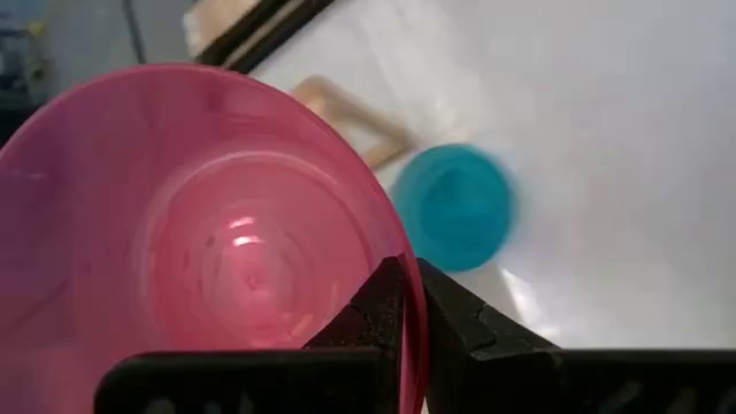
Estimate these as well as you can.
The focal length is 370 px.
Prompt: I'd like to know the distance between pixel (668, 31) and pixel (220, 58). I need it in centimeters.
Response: 56.2

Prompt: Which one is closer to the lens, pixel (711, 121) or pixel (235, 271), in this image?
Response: pixel (235, 271)

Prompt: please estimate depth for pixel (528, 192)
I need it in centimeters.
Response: 34.3

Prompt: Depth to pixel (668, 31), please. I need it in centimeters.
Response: 29.6

